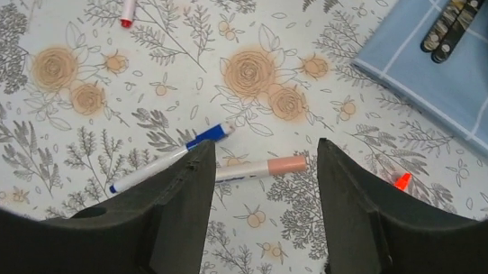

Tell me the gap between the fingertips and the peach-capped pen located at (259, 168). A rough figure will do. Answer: 5 in
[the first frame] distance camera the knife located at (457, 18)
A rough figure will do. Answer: 12 in
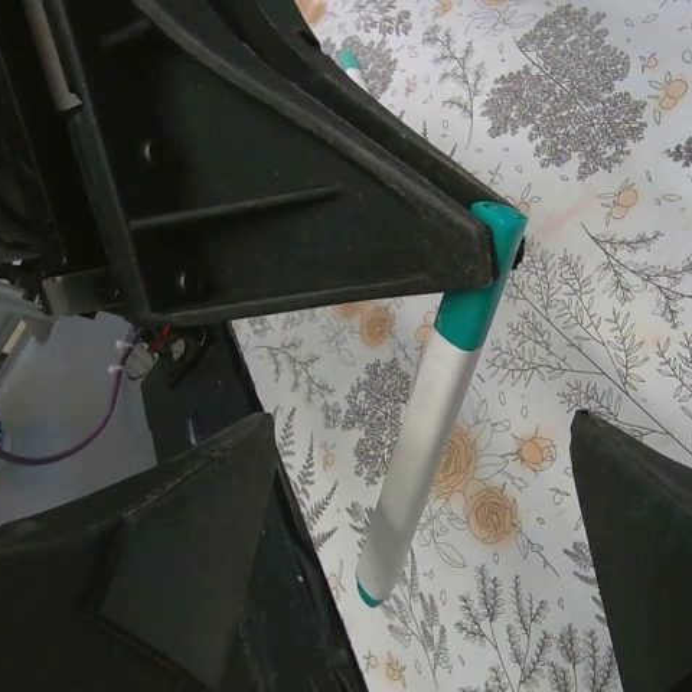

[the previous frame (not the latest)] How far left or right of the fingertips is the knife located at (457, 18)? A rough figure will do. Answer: 6 in right
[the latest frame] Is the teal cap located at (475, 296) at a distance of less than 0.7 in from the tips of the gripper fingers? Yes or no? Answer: no
